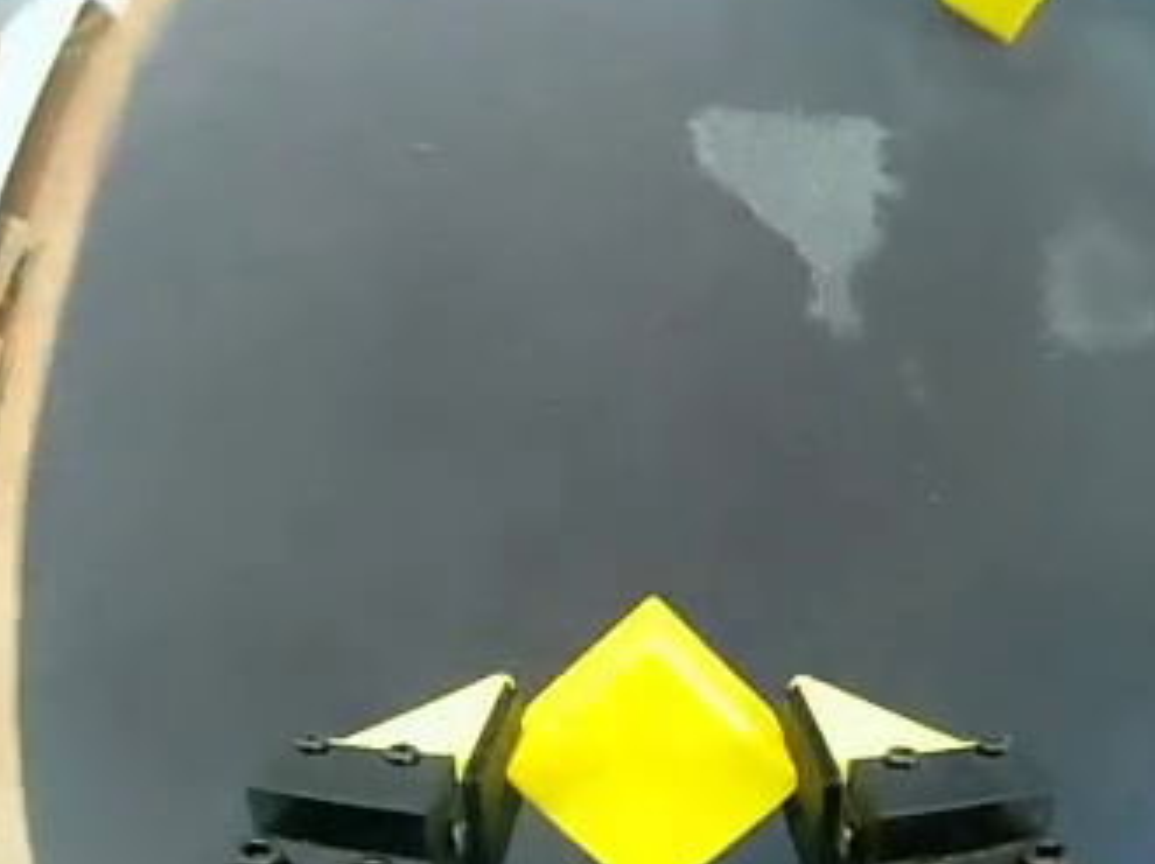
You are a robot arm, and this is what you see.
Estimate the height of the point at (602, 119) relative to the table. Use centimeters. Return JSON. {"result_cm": 0.0}
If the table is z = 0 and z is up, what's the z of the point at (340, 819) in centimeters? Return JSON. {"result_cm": 11.8}
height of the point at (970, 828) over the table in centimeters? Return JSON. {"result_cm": 11.8}
